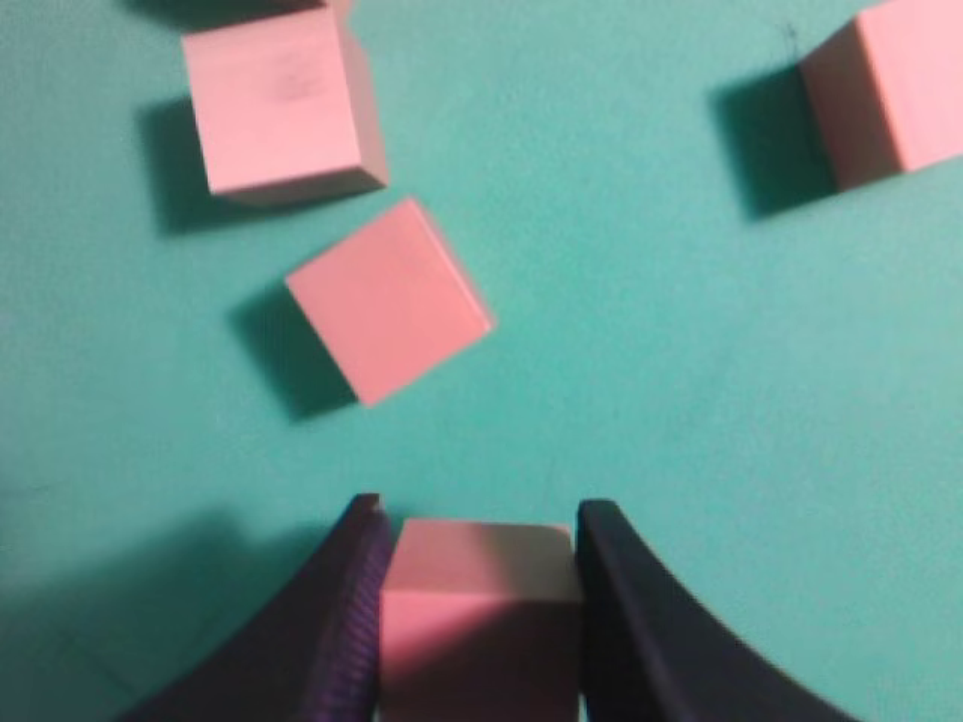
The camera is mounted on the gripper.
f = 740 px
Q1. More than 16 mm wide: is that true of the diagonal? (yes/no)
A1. yes

